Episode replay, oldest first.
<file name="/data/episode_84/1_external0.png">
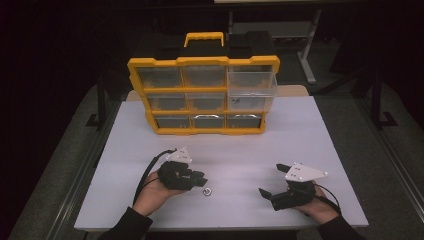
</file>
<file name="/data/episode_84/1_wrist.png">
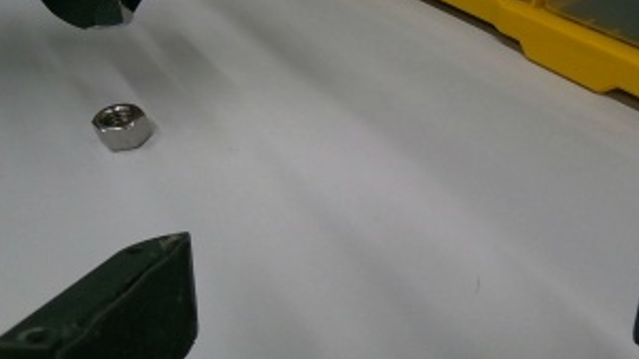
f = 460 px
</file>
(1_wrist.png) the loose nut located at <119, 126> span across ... 1 inch
